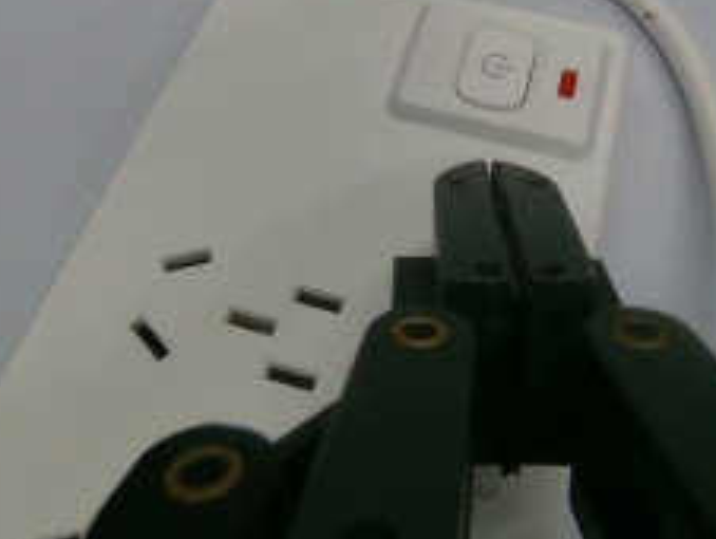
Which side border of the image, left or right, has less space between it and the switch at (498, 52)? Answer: right
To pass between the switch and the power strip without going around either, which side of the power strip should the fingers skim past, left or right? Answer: right
